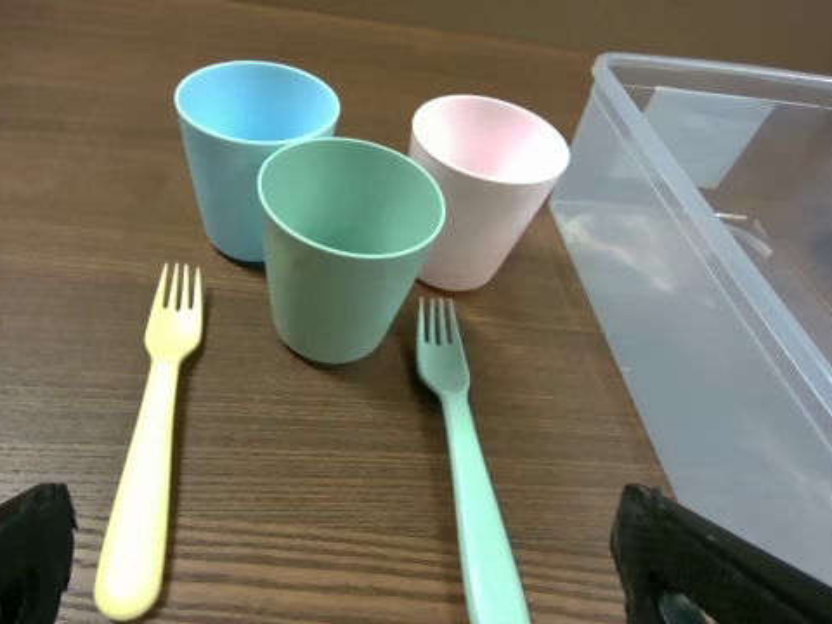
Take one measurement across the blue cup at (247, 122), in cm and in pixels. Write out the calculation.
Physical span ≈ 8.6 cm
Opposite edges: (200, 209), (279, 65)
Span in pixels = sqrt((279 - 200)^2 + (209 - 65)^2) = 164 px
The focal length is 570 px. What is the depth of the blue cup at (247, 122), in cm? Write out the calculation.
Distance from the camera = focal length * physical span / span in pixels = 570 * 8.6 / 164 = 29.9 cm
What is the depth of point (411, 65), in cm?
49.9
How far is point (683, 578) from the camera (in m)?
0.08
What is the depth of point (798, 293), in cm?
35.4
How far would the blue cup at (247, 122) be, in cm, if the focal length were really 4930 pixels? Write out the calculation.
Distance from the camera = focal length * physical span / span in pixels = 4930 * 8.6 / 164 = 258.5 cm
